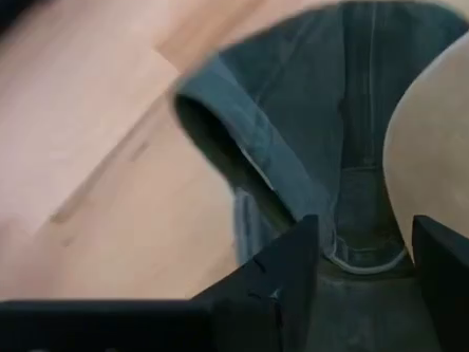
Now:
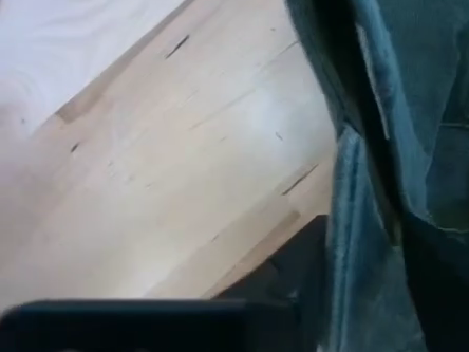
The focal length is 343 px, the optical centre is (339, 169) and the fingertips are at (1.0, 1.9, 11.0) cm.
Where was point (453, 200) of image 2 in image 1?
[367, 226]
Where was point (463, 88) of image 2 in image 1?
[356, 141]
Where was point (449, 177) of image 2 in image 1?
[361, 209]
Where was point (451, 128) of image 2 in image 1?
[353, 171]
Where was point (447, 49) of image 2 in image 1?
[331, 117]
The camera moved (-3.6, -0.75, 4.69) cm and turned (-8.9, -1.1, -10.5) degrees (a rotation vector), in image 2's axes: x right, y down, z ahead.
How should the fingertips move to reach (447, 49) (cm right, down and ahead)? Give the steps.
In image 1: (331, 117)
Lens distortion: small
Corrected for the turn = (331, 117) rotated by (8.9, 1.1, 10.5) degrees = (352, 61)
Shift in x = 352 − 447 = -95 px
Pixels from centre = 352 − 339 = 13 px
Depth = (focal length × move right − pixels from centre × move ahead) ÷ shift = (343 × (-3.6) − 13 × 4.69) ÷ (-95) = (-1234.8 − 60.97) ÷ (-95) = -1295.77 ÷ (-95) = 13.6 cm
Right of the camera = (x − centre x) × depth ÷ focal length = (447 − 339) × 13.6 ÷ 343 = 4.3 cm
Down from the camera = (y − centre y) × depth ÷ focal length = (49 − 169) × 13.6 ÷ 343 = -4.8 cm
Offset = (right, down, depth) − fingertips = (4.3, -4.8, 13.6) − (1.0, 1.9, 11.0) = (3.3, -6.7, 2.6) cm
Would closing now pinch that exact spot? no
